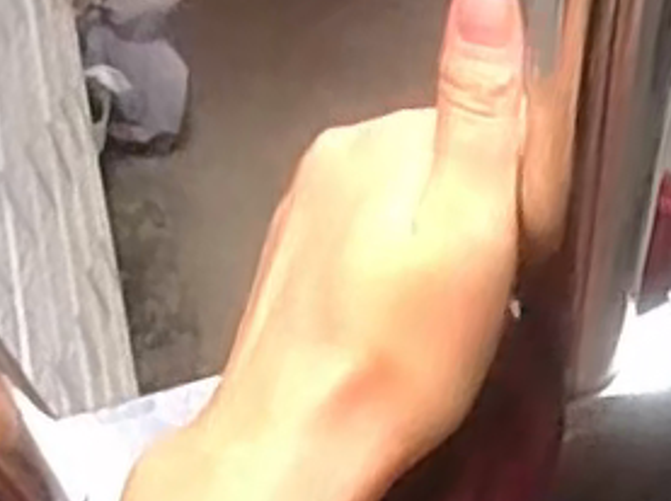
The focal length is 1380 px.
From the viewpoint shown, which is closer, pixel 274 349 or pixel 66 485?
pixel 274 349

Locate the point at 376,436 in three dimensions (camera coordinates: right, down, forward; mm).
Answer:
(10, 43, 322)

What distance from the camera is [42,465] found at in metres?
0.367

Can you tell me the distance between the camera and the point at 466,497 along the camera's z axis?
1.158 feet

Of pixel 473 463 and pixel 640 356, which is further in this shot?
pixel 640 356

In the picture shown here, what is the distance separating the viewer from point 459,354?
0.323 metres

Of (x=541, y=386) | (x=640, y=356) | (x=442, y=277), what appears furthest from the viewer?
(x=640, y=356)

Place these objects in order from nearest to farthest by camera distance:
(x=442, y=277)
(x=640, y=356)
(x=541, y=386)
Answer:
(x=442, y=277), (x=541, y=386), (x=640, y=356)

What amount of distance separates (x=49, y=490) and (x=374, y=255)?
11.3 centimetres

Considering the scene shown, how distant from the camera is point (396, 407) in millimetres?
322

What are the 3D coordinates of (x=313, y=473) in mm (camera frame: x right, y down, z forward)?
(-5, 51, 319)

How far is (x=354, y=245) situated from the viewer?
328 millimetres

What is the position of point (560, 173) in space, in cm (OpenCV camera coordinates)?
(4.9, -1.7, 29.7)

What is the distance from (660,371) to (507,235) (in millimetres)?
90

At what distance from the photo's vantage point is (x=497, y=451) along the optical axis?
352mm

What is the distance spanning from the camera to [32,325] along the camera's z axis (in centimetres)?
92.3

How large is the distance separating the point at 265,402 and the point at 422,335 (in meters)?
0.041

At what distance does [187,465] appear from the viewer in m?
0.331

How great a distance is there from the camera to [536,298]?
1.132 feet

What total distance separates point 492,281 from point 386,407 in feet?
0.125

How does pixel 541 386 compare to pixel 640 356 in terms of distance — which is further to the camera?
pixel 640 356

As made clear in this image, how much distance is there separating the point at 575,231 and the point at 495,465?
0.234 ft

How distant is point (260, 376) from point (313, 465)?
0.093 feet
